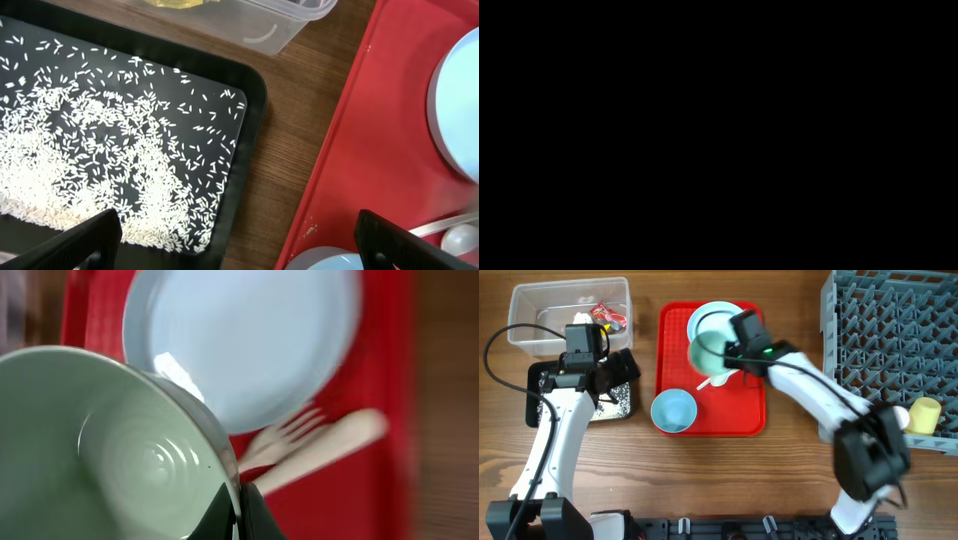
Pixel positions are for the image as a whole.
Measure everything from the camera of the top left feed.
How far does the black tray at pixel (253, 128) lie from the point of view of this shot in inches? 8.3in
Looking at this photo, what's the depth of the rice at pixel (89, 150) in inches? 8.6in
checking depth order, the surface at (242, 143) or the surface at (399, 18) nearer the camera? The surface at (242, 143)
